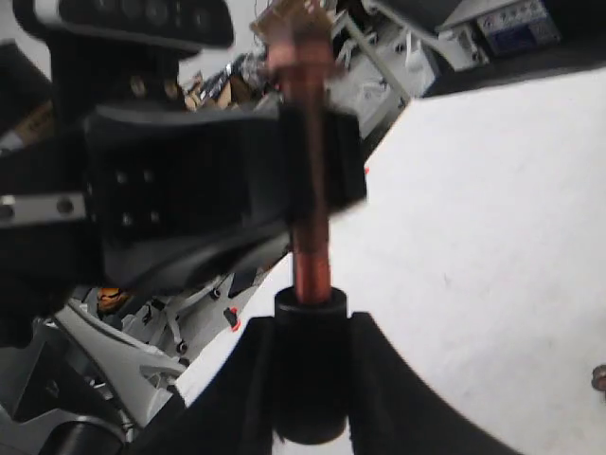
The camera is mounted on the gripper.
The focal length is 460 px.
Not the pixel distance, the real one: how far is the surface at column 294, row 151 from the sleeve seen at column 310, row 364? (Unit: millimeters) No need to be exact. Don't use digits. Forty-eight millimetres
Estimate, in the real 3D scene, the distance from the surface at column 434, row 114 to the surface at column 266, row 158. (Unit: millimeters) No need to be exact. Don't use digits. Six hundred seventy-five millimetres
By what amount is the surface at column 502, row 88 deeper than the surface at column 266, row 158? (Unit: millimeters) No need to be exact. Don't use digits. Five hundred thirty millimetres
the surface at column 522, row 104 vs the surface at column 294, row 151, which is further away The surface at column 522, row 104
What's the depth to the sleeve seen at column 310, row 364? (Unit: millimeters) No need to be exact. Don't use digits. One hundred five millimetres
